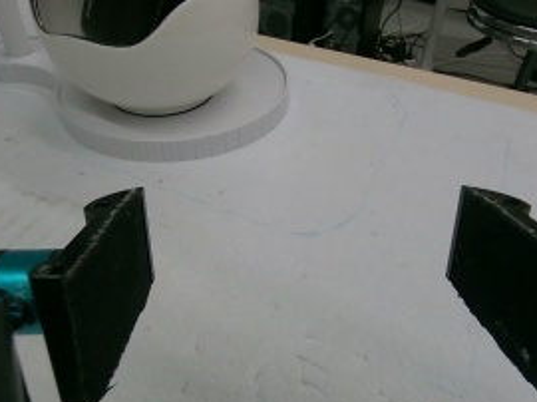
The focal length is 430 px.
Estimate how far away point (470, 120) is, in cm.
30.9
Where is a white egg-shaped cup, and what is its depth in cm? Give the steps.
Position in the image: (160, 76)
Endpoints: (66, 75), (253, 45)
Size in the image = sqrt((253 - 66)^2 + (75 - 45)^2) = 189 px
True size: about 11.2 cm
Depth = focal length * true size / size in the image = 430 * 11.2 / 189 = 25.5 cm
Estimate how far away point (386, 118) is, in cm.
30.9
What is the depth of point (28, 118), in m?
0.304
